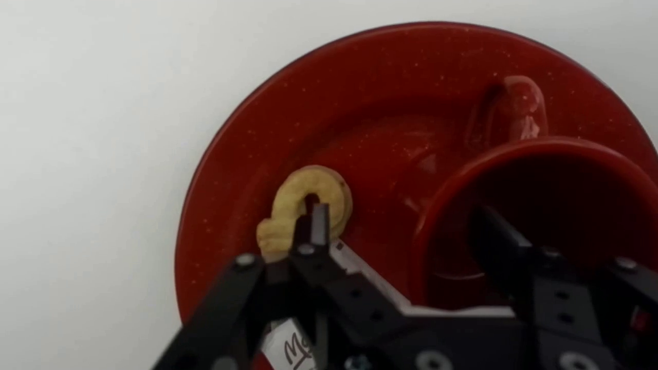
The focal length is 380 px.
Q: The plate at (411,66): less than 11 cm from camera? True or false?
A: false
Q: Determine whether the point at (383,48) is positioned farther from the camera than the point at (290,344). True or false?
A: false
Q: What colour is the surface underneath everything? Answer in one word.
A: White
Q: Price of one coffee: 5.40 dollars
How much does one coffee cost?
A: One coffee costs 5.40 dollars.
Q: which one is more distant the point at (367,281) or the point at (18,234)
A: the point at (18,234)
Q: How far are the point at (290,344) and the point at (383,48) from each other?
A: ~16 cm
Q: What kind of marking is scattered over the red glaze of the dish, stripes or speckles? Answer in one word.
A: Speckles
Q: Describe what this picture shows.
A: A black gripper is held over a red plate with a red cup and a small beige, ring-shaped piece on it.
